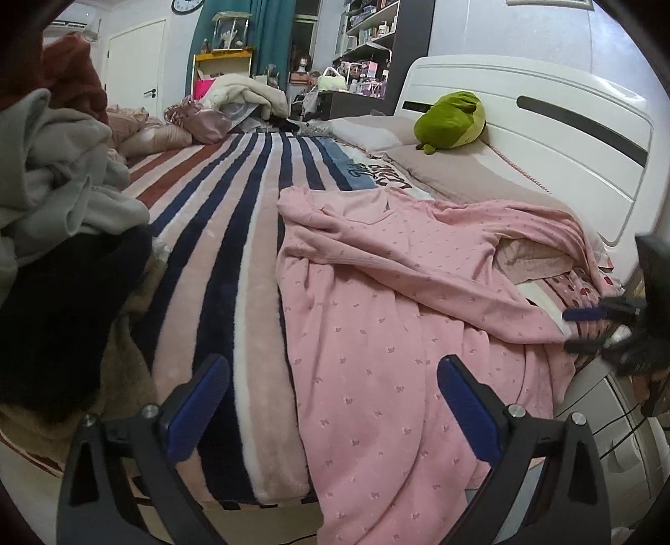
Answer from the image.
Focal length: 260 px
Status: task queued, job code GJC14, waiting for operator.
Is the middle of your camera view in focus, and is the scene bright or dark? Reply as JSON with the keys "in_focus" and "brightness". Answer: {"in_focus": true, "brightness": "bright"}
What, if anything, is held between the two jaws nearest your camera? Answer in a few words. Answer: Nothing; the jaws are open.
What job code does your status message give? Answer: The job code is GJC14.
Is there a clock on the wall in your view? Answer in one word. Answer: Yes
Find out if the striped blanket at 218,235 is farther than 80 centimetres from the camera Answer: No
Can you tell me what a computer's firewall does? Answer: A firewall monitors network traffic and blocks connections that its rules don't allow.
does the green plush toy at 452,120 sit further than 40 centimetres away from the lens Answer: Yes
